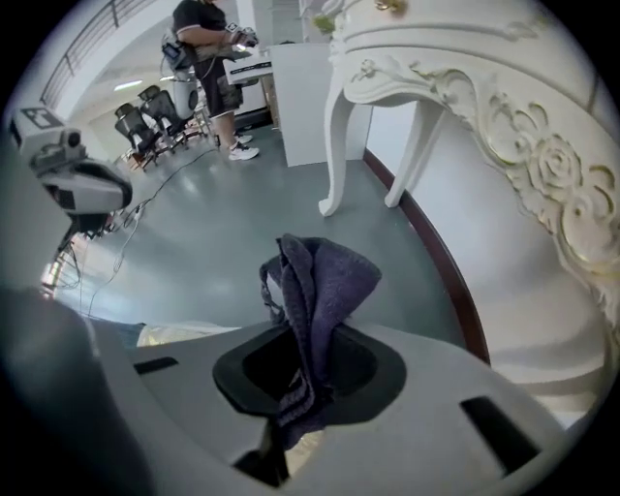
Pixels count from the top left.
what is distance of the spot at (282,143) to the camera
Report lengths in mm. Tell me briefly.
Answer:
Its depth is about 1216 mm.
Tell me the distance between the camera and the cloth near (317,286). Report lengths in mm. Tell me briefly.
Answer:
Maybe 94 mm.
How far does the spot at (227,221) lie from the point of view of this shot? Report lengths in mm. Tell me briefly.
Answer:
I'd say 755 mm.
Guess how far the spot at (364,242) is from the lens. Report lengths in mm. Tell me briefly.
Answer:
The camera is 649 mm from the spot at (364,242).
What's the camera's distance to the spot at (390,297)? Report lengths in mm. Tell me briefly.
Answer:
The depth is 518 mm.
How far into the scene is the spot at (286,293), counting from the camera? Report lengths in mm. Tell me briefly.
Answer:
93 mm or so.
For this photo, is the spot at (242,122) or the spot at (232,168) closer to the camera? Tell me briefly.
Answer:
The spot at (232,168).
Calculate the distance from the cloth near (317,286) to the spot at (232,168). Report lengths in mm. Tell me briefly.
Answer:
Straight line: 1353 mm.
